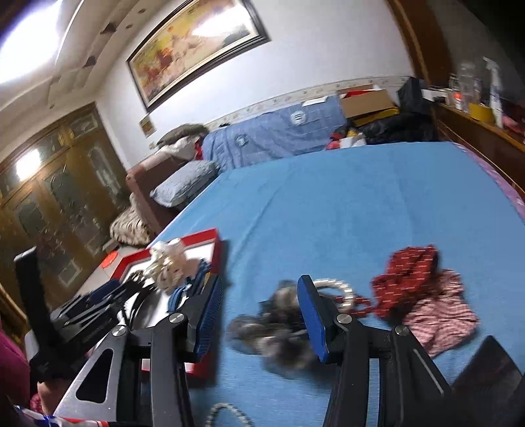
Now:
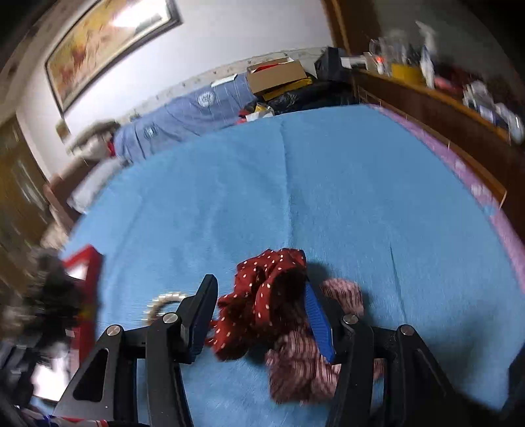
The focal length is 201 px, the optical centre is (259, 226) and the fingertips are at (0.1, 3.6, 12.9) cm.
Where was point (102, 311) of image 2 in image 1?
[231, 289]
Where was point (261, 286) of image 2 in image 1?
[417, 267]
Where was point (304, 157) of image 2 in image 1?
[412, 185]
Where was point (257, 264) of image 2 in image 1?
[408, 254]
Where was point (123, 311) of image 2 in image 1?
[259, 291]
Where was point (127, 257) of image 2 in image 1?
[260, 245]
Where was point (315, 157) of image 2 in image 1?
[420, 186]
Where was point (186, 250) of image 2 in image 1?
[328, 245]
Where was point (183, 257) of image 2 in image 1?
[327, 250]
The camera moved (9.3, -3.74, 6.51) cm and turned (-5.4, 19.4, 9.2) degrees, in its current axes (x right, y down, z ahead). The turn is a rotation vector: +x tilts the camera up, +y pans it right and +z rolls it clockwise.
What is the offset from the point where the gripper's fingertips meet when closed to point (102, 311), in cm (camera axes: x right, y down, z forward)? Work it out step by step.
In image 1: (231, 289)
Lens distortion: too large to triangulate
Depth by eye: about 19.5 cm
Right of the camera: about -21.6 cm
Down from the camera: about 11.8 cm
From the fingertips = (right, down, depth) - fingertips = (-21.6, 11.8, 19.5) - (0.1, 3.6, 12.9) = (-21.7, 8.2, 6.6) cm
Is that point where the fingertips would close? no
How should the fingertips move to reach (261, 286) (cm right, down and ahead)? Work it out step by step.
In image 1: (417, 267)
Lens distortion: too large to triangulate
Depth by eye: about 11.5 cm
Right of the camera: about 0.2 cm
Down from the camera: about 3.6 cm
From the fingertips = (right, down, depth) - fingertips = (0.2, 3.6, 11.5) - (0.1, 3.6, 12.9) = (0.1, 0.0, -1.4) cm
Is that point where the fingertips would close? yes
